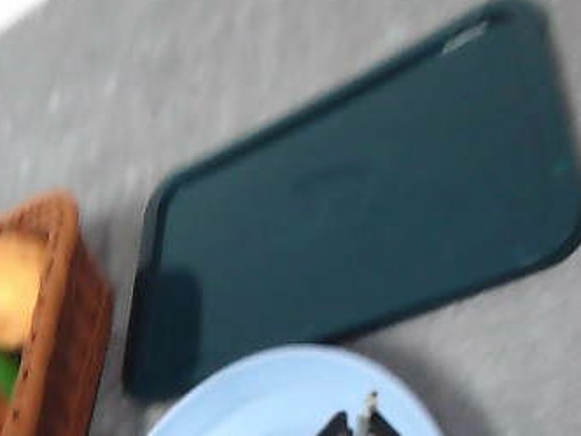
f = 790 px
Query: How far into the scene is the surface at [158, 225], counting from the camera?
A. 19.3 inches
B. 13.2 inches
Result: A
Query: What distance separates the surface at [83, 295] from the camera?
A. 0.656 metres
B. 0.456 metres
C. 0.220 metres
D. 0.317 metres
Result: B
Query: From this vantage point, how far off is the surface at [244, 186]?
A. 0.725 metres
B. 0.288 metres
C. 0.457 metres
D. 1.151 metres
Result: C
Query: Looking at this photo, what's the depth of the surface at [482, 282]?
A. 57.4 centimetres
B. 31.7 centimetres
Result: B
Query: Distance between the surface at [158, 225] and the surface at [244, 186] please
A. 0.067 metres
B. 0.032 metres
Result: A
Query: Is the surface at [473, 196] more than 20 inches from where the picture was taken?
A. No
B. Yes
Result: A
